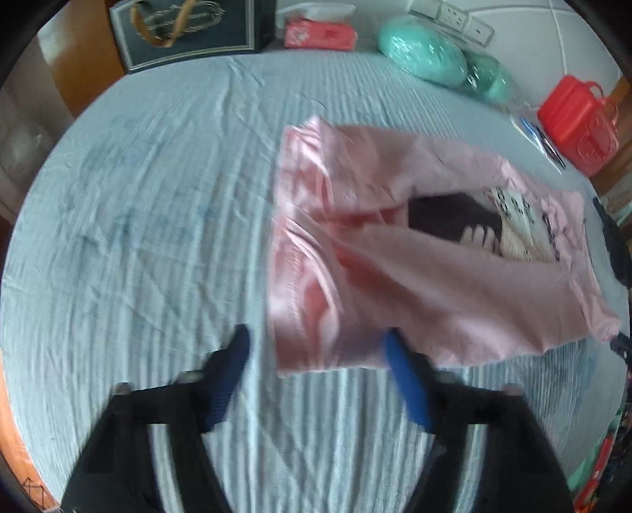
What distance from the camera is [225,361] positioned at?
0.263 ft

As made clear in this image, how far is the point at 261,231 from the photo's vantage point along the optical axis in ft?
0.526

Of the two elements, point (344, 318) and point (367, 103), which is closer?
point (344, 318)

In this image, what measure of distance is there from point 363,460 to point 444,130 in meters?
0.337

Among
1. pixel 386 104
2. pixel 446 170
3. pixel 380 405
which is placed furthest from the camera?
pixel 386 104

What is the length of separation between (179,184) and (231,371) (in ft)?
0.519

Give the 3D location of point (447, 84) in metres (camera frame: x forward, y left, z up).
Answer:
(0.268, -0.216, 0.297)

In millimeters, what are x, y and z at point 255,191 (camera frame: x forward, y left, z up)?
(171, 44, 56)

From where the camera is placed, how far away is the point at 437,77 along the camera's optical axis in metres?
0.256

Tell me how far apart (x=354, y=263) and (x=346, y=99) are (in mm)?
211

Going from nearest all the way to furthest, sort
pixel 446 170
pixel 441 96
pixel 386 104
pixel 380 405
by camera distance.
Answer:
pixel 380 405
pixel 446 170
pixel 386 104
pixel 441 96

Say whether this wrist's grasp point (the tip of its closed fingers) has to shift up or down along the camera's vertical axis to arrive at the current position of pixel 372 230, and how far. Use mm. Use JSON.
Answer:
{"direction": "up", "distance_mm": 56}

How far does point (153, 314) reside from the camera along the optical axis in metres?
0.133

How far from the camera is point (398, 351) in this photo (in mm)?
96

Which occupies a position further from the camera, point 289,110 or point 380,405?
point 289,110

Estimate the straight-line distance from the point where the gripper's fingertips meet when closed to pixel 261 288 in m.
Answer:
0.043

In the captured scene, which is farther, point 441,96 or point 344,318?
point 441,96

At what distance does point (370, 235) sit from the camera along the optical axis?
0.137 meters

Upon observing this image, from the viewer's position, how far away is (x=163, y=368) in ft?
0.403

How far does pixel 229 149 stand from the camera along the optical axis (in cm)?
18.4

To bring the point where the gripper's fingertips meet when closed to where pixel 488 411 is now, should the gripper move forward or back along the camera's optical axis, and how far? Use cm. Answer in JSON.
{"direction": "back", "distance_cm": 7.7}

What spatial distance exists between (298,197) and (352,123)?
116 mm

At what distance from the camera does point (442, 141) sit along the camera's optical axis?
0.196 meters

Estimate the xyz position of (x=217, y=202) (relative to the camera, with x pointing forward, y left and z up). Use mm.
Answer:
(165, 72, 48)

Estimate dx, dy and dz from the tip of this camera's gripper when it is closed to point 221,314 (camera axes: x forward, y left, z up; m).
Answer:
(0.009, 0.057, 0.006)

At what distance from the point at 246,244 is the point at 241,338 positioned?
0.249 ft

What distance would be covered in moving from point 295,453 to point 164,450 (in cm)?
8.9
